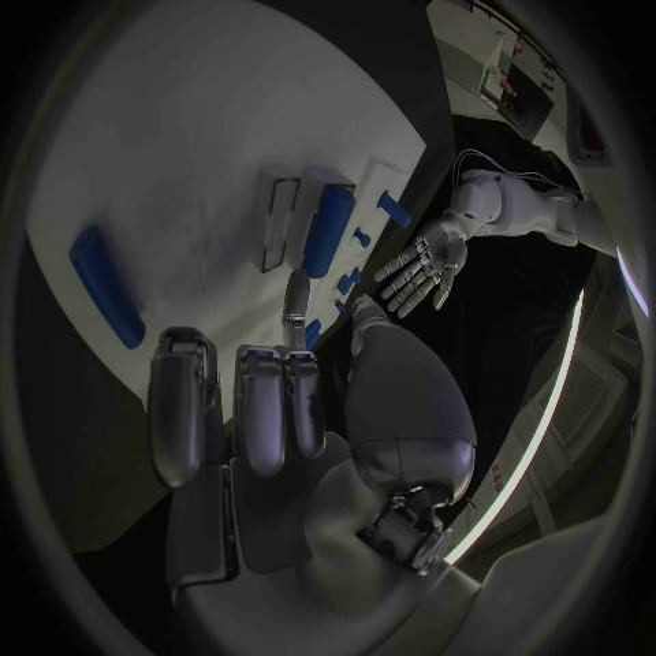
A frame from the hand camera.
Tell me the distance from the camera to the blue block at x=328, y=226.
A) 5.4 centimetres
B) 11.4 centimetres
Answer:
B
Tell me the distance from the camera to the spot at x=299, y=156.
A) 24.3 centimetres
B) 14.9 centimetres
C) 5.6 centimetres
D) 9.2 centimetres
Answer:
D
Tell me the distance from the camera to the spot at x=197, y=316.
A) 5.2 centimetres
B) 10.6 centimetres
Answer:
B
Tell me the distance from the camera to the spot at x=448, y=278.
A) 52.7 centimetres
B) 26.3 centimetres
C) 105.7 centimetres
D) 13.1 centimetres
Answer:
B
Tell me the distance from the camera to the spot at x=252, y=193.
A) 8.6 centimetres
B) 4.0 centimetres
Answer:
A
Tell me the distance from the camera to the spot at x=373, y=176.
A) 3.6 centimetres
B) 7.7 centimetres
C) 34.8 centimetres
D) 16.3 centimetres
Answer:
D
